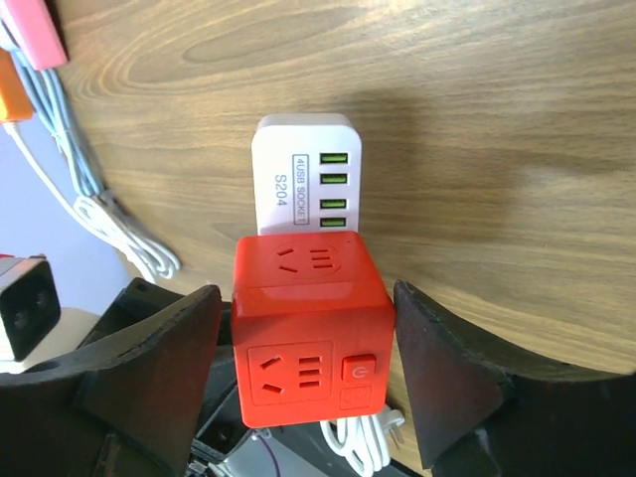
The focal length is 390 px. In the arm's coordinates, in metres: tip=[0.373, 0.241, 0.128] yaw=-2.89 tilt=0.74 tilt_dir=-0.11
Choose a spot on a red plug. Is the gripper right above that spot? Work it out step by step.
Red plug: at (314, 312)
Going straight down, the gripper lands at: (350, 256)
Error right in the picture ≈ 0.013 m (measured in the arm's xy plane; from this camera angle, the point appears left of the landing spot)
Error up in the picture ≈ 0.005 m (measured in the arm's xy plane; from this camera angle, the point appears below the landing spot)
Picture right, in the arm's axes = (cos(yaw), sin(yaw)) = (cos(-2.89), sin(-2.89)) = (-0.969, -0.249)
Picture up, in the arm's axes = (-sin(yaw), cos(yaw)) = (0.249, -0.969)
Move = error right × picture right + error up × picture up = 0.013 × (-0.969, -0.249) + 0.005 × (0.249, -0.969) = (-0.011, -0.008) m
Goal = tip + move = (0.373, 0.241) + (-0.011, -0.008) = (0.362, 0.233) m
Length of the move = √((-0.011)² + (-0.008)²) = 0.014 m
Lined up (within 0.02 m)? 0.014 < 0.02, so yes
